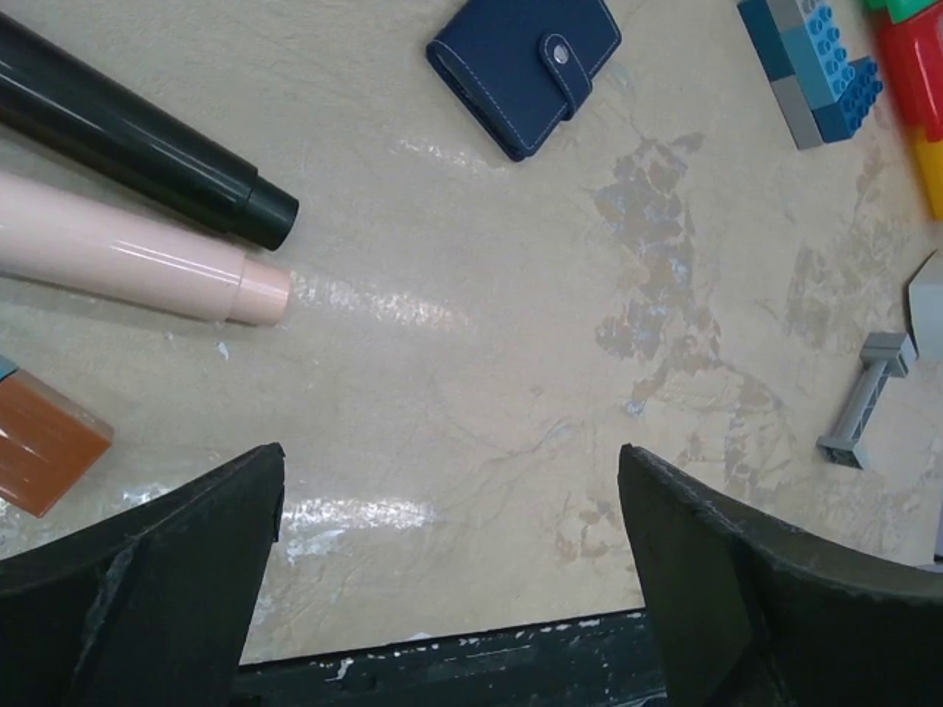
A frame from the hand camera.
Please estimate how far the blue cover @ x=522, y=59 lies ahead of the gripper tips along its pointing axis. No need to be exact. Answer: 9 in.
am I lined up on the blue cover @ x=522, y=59 to within 0.5 in
Yes or no? Answer: No.
